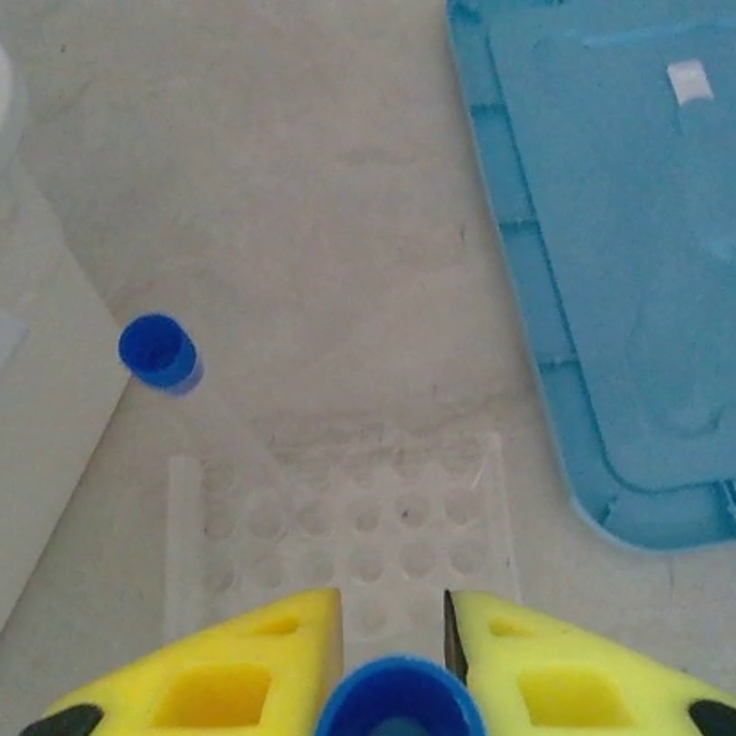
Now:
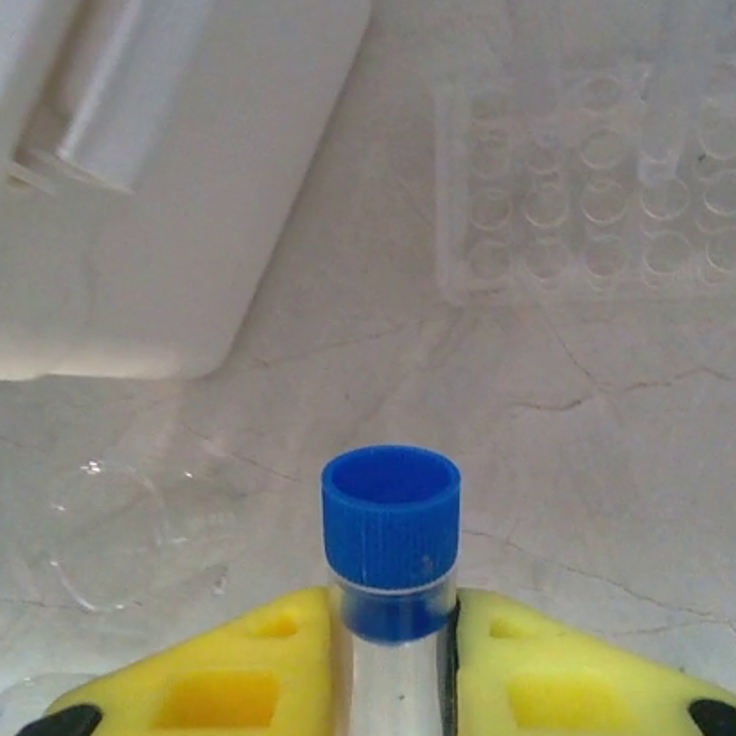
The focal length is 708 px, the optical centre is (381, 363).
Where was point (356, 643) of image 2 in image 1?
moved
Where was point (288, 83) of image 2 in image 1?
[34, 461]
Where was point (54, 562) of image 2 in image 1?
out of view
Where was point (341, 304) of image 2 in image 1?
[85, 655]
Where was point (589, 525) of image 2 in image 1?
out of view
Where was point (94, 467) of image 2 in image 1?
out of view
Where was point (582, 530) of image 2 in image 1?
out of view
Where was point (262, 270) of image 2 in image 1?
[3, 623]
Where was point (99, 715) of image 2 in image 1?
on the gripper
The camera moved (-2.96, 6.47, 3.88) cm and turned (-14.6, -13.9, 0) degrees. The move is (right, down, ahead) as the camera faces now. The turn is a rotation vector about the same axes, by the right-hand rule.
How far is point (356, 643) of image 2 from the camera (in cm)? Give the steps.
Same point in image 1: it moved, so can't triangulate
Estimated depth ~ 7.7 cm
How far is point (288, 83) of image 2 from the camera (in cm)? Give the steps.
Same point in image 1: (34, 461)
Lens distortion: small
With the camera's turn undone = (34, 461) rotated by (14.6, 13.9, 0) degrees = (229, 278)
Disparity in y = 278 - 83 = 195 px
Pixels from centre = 278 - 363 = -85 px
Depth = (focal length * move down - pixels from centre * move ahead) / disparity = (708 * 6.47 - (-85) * 3.88) / 195 = (4580.76 - (-329.8)) / 195 = 4910.56 / 195 = 25.2 cm
